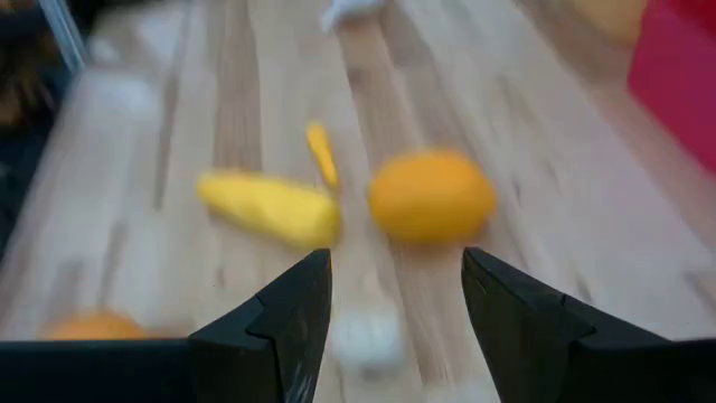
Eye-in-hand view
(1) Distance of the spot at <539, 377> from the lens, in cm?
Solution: It's roughly 6.7 cm from the lens.
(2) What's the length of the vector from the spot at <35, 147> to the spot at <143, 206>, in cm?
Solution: 81.4 cm or so.
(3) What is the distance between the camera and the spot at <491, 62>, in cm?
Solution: It's roughly 31.4 cm from the lens.
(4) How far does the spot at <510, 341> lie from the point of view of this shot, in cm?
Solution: It's roughly 7.7 cm from the lens.
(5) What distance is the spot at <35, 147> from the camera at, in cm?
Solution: Depth: 85.1 cm.
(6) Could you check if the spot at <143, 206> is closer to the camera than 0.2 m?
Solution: no
